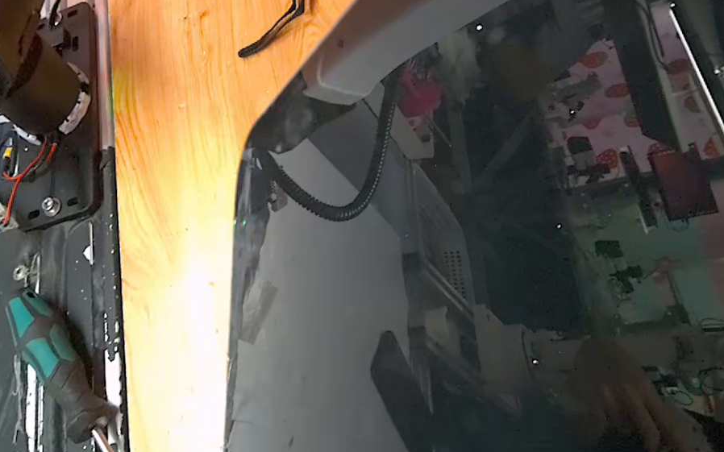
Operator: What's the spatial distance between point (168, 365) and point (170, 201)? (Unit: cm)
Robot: My estimate is 10.7cm.
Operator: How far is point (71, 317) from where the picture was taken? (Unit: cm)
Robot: Its depth is about 35.5cm.
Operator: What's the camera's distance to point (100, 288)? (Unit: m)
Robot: Close to 0.359m.
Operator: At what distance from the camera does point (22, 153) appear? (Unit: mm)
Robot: The camera is 390mm from point (22, 153).
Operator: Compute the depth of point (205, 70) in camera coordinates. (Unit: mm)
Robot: It's roughly 408mm from the lens.
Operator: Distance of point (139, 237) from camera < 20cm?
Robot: no
